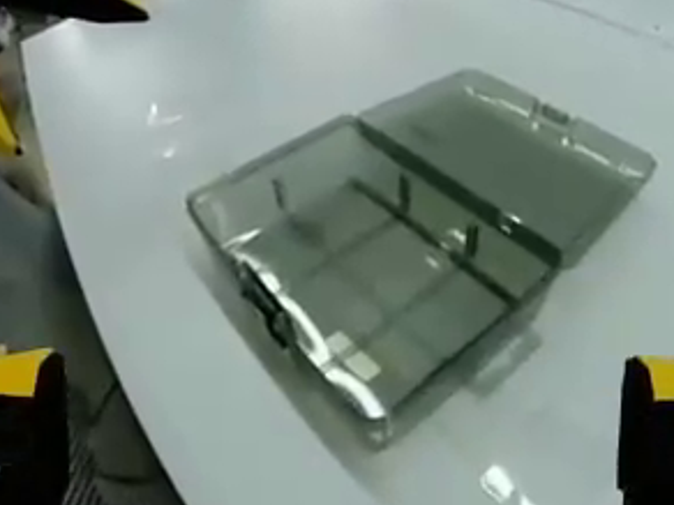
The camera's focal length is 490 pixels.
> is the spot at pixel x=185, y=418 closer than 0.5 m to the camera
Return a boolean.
True
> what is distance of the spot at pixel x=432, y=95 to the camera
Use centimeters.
Roughly 32.7 cm.
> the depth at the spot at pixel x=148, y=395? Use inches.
Roughly 9.1 in.
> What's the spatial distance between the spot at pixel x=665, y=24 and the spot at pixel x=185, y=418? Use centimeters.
Roughly 60.5 cm.
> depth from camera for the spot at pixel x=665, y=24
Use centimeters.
Roughly 43.1 cm.
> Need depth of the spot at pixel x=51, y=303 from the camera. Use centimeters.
Roughly 27.6 cm.
